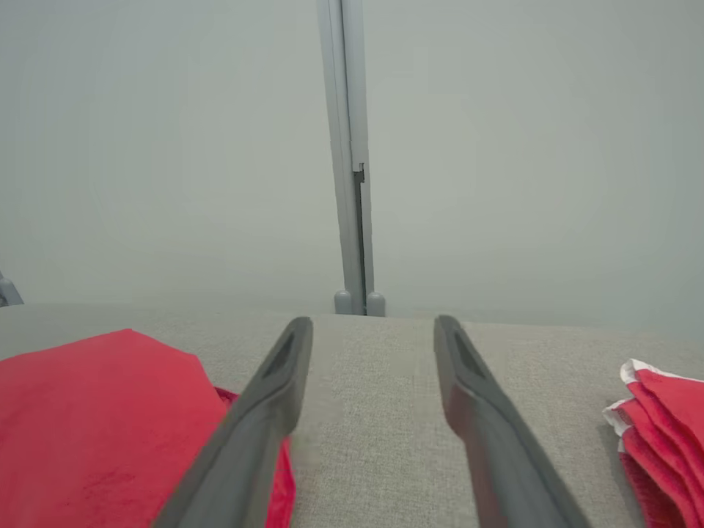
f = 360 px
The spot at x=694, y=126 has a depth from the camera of 0.52 m.
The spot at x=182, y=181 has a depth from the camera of 0.77 m.
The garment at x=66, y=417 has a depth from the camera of 0.21 m.
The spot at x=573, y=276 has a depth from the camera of 0.66 m.
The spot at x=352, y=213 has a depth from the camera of 0.72 m.
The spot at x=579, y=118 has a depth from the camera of 0.56 m.
